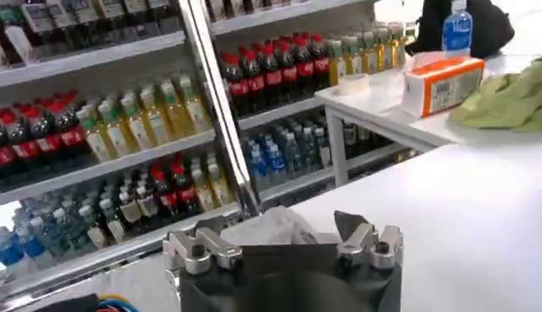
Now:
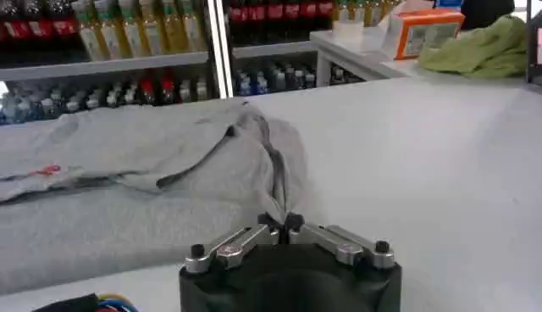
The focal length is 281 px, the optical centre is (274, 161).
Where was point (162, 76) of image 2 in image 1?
[171, 161]
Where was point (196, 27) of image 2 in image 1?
[199, 109]
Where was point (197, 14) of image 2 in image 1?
[199, 96]
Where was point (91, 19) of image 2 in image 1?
[96, 122]
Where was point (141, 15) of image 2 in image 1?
[144, 109]
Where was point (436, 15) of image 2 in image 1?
[455, 66]
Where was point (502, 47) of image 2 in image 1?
out of view
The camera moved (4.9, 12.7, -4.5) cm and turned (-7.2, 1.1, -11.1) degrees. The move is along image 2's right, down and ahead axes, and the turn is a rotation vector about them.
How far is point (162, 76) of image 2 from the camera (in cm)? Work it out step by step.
Same point in image 1: (171, 161)
Lens distortion: small
Without the rotation = (171, 161) rotated by (7.2, -1.1, 11.1) degrees = (169, 105)
Parallax in y = 105 - 76 = 29 px
Pixels from centre = 105 - 161 = -56 px
Depth = (focal length · move down - pixels from centre · move ahead) / parallax = (281 · 12.7 - (-56) · (-4.5)) / 29 = (3568.7 - 252) / 29 = 3316.7 / 29 = 114.4 cm
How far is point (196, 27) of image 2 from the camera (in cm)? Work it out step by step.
Same point in image 1: (199, 109)
Lens distortion: small
Without the rotation = (199, 109) rotated by (7.2, -1.1, 11.1) degrees = (206, 56)
Parallax in y = 56 - 27 = 29 px
Pixels from centre = 56 - 161 = -105 px
Depth = (focal length · move down - pixels from centre · move ahead) / parallax = (281 · 12.7 - (-105) · (-4.5)) / 29 = (3568.7 - 472.5) / 29 = 3096.2 / 29 = 106.8 cm
